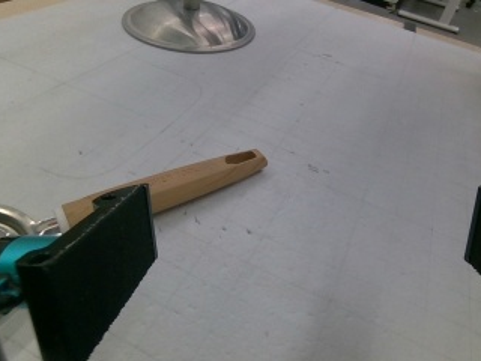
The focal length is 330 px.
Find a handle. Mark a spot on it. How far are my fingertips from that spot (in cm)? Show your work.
Where the fingertips would meet: pixel (306, 202), depth ≈ 11.4 cm
Handle: pixel (184, 181), depth ≈ 18.7 cm
Ahead = object depth - fingertip depth = 18.7 - 11.4 = 7.3 cm
Right of the fingertips ≈ -6.4 cm
Down from the fingertips ≈ -0.7 cm
Straight-line distance = √(ahead² + right² + down²) = √(7.3² + (-6.4)² + (-0.7)²) = 9.7 cm
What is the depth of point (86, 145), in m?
0.218
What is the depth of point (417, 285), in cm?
18.4
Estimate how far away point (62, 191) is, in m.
0.189
